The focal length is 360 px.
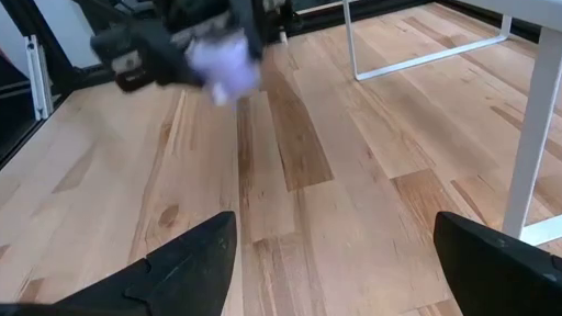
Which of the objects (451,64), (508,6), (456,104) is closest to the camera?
(508,6)

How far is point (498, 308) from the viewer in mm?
73

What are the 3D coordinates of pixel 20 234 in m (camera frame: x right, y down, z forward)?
(-0.252, 0.074, 0.361)

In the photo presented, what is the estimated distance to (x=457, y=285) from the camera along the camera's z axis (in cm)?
8.9

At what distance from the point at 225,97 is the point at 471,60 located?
34.2cm

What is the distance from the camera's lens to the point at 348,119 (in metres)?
0.399

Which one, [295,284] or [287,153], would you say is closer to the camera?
[295,284]

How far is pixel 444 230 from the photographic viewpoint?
97 mm

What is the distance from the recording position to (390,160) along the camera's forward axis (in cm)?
32.2

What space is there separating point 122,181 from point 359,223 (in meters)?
0.266

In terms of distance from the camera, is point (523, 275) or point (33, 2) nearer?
point (523, 275)

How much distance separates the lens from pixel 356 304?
216 mm

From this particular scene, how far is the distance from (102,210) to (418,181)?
301mm

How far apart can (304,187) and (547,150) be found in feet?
0.690

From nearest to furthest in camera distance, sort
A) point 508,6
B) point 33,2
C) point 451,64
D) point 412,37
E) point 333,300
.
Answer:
point 508,6 < point 333,300 < point 451,64 < point 412,37 < point 33,2

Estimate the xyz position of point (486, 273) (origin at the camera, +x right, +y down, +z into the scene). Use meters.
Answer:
(0.047, 0.027, 0.077)

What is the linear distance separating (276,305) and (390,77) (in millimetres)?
341

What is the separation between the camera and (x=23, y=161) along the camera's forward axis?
0.494m

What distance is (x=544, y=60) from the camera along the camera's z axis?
0.504 feet

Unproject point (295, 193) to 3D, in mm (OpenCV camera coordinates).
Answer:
(14, 32, 315)

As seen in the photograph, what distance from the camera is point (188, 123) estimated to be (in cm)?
47.9

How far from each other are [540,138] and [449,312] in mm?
109
